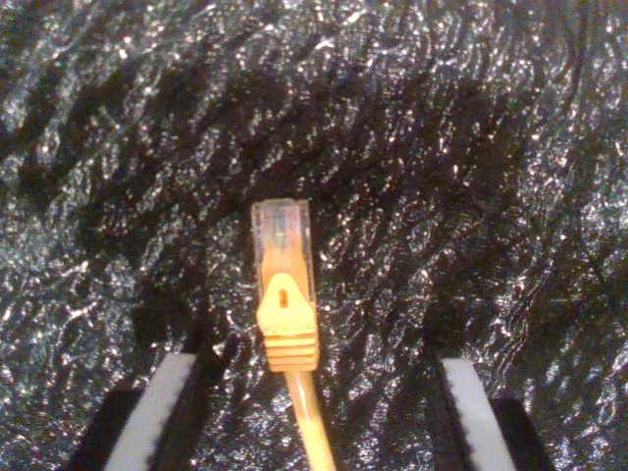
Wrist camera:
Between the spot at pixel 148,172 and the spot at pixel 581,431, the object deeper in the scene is the spot at pixel 581,431.
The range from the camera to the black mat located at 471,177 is 133 millimetres.
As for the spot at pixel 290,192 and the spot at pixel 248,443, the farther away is the spot at pixel 248,443.
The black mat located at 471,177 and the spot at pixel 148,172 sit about 70 millimetres from each other.
